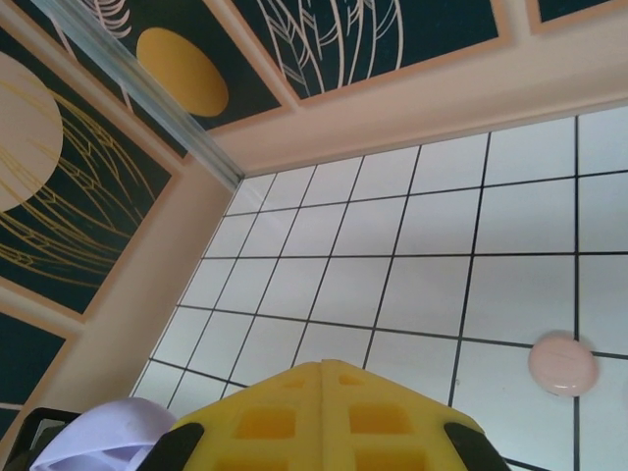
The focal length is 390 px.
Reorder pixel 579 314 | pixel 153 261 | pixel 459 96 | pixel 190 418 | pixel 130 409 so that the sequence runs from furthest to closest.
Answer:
pixel 153 261 > pixel 459 96 > pixel 579 314 > pixel 130 409 > pixel 190 418

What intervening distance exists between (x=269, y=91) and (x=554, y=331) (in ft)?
1.768

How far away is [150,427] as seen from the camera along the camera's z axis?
4.05 inches

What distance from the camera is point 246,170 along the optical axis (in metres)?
0.873

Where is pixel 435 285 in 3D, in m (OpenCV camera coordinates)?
(0.139, 0.052, 0.445)

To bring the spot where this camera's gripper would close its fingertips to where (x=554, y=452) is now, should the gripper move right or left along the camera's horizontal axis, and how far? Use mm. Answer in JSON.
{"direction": "right", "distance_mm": 189}

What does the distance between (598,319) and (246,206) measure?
1.938 feet

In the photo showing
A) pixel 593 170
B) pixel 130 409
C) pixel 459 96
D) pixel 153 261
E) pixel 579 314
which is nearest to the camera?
pixel 130 409

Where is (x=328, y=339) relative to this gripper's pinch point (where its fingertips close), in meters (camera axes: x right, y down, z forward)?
(0.016, 0.090, 0.391)

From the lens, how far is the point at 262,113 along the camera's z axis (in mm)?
704

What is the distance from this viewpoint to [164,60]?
0.670 meters

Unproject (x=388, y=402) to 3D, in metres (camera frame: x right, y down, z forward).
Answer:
(0.014, 0.030, 0.070)

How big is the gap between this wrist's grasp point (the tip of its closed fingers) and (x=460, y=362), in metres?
0.333

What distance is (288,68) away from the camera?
1.963ft

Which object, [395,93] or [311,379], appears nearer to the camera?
[311,379]

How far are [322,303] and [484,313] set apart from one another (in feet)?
0.676

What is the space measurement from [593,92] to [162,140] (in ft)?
2.322

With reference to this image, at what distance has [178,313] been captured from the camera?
689 mm

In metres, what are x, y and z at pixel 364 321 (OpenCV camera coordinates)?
(0.061, 0.099, 0.469)

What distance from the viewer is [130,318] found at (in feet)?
2.299

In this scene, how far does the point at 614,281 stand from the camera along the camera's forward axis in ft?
1.141

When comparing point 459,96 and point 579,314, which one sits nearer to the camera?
point 579,314

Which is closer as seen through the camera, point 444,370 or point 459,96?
point 444,370

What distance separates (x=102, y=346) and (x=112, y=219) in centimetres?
22.2

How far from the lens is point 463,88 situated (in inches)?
20.77

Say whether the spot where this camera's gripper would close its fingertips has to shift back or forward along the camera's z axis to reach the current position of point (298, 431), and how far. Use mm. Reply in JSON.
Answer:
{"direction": "back", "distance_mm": 31}

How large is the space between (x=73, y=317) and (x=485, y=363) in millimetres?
618
